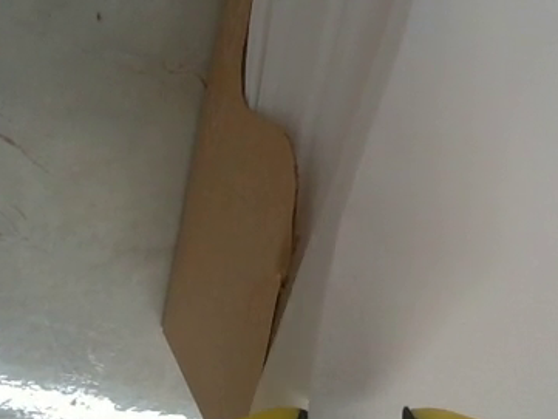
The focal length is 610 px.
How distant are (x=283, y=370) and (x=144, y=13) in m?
0.077

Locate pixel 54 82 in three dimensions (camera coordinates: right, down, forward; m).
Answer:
(-0.044, -0.025, 0.125)

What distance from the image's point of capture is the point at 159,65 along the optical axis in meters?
0.131

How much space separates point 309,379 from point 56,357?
0.246 feet

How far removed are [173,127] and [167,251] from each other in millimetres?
30

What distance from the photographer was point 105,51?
0.126 meters

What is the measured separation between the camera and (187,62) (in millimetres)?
133

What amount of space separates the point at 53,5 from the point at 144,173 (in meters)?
0.038

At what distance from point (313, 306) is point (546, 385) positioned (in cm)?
6.3

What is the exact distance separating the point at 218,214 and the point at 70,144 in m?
0.036

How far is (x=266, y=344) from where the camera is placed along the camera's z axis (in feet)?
0.312

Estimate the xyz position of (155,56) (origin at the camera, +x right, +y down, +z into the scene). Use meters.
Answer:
(-0.025, -0.032, 0.130)

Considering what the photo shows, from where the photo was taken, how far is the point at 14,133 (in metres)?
0.125

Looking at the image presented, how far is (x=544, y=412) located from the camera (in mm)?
124

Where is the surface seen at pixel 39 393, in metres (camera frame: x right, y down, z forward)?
(-0.055, 0.042, 0.146)

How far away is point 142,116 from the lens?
5.24 inches

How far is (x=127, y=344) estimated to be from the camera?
151 millimetres

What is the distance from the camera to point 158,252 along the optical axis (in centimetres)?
14.5
